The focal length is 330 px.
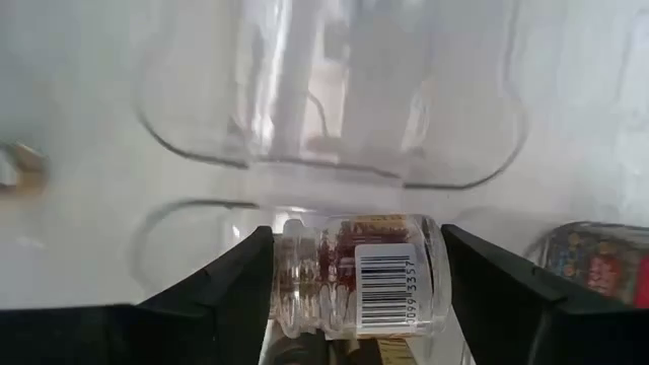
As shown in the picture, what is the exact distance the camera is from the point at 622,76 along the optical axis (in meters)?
0.254

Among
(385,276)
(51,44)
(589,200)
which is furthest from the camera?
(589,200)

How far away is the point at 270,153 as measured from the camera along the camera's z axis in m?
0.247

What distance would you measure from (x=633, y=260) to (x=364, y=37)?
21.9 centimetres

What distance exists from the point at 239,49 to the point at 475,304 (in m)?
0.229

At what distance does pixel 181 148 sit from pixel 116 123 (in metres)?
0.051

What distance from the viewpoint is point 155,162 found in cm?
24.4

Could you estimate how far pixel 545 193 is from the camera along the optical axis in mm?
259

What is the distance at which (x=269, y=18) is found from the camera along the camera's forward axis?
0.788 feet

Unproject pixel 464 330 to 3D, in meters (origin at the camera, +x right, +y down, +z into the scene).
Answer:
(0.035, 0.038, 0.085)

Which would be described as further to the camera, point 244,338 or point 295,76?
point 295,76

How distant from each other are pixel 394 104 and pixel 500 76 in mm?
85

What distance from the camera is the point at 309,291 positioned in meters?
0.099

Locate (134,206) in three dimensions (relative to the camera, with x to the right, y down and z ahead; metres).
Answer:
(-0.147, 0.018, 0.246)

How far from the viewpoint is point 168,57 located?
0.784 feet

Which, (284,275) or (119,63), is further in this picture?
(119,63)

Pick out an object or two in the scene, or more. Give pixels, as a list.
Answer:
- small glass spice jar [360, 279]

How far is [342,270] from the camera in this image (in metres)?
0.100
